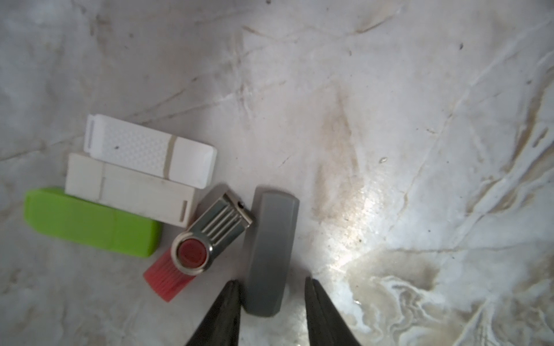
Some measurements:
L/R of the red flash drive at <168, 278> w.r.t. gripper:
left
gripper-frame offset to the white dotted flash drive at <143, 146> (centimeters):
left: 5.1 / up: 6.4 / forward: 1.0
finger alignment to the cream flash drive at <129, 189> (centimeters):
left: 5.8 / up: 5.0
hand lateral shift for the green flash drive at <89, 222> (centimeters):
left: 7.4
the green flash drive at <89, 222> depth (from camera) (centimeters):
7.8
